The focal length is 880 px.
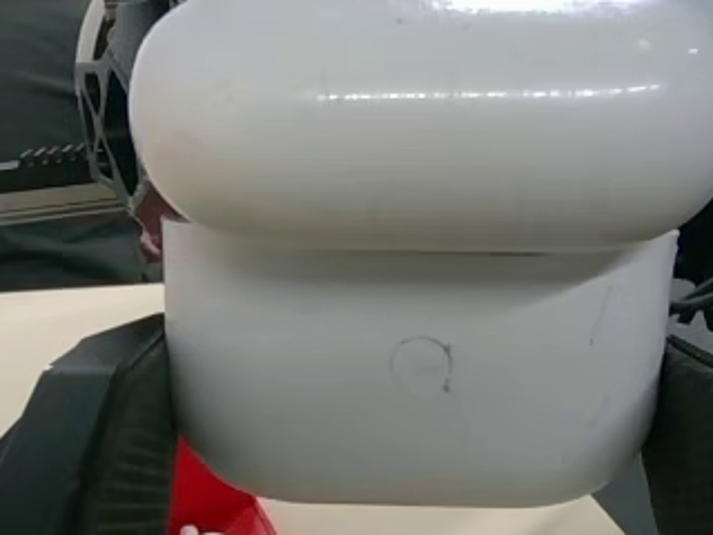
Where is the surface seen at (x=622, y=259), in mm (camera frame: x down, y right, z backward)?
(-1, 24, -80)

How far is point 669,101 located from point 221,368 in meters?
0.048

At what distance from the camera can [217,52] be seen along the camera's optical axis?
0.075 m

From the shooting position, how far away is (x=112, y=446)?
7.1cm

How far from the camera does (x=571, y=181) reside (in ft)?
0.235

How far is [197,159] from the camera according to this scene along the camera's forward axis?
0.245 ft

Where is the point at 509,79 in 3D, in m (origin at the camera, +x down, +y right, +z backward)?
(-0.016, 0.013, -0.073)

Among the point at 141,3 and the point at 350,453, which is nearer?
the point at 350,453

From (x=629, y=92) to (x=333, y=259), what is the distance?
30 mm

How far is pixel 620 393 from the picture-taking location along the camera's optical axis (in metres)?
0.085

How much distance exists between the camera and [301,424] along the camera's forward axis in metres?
0.086

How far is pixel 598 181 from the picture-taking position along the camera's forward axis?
0.072 metres

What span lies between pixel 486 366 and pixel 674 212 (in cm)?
2.2

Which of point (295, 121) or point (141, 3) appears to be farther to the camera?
point (141, 3)

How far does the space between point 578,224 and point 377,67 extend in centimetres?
2.1

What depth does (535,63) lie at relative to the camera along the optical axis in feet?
0.241

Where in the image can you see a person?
[3,85]
